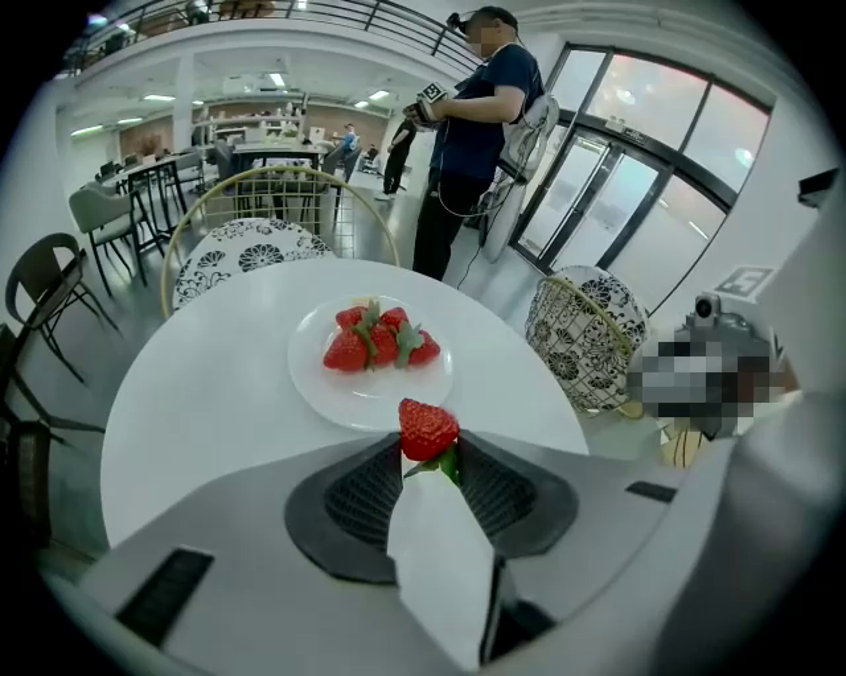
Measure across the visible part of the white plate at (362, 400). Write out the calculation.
Physical size ≈ 15.0 cm
Opposite edges: (288, 363), (452, 363)
Apparent size = 452 - 288 = 164 px
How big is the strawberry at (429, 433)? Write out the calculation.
Physical size ≈ 3.1 cm
Opposite edges: (429, 405), (429, 458)
Apparent size = 458 - 405 = 53 px
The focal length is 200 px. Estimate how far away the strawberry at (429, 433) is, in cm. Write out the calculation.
Depth = focal length × physical size / apparent size = 200 × 3.1 / 53 = 11.7 cm
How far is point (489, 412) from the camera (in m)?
0.186
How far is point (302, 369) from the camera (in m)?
0.145
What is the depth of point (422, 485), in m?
0.124
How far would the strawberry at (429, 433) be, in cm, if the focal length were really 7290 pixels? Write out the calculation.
Depth = focal length × physical size / apparent size = 7290 × 3.1 / 53 = 426.4 cm
